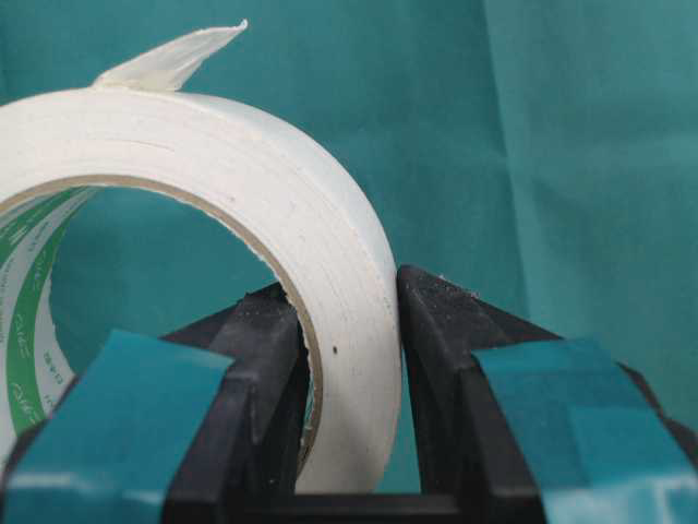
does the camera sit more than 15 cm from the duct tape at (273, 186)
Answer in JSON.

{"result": false}

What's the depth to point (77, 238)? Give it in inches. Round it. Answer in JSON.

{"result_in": 13}

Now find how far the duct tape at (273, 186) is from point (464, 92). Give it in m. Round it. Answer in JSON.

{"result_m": 0.22}

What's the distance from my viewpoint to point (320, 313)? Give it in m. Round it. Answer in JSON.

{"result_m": 0.12}

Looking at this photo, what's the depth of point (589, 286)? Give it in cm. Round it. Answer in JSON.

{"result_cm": 31}

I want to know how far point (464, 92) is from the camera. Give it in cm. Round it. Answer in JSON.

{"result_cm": 32}

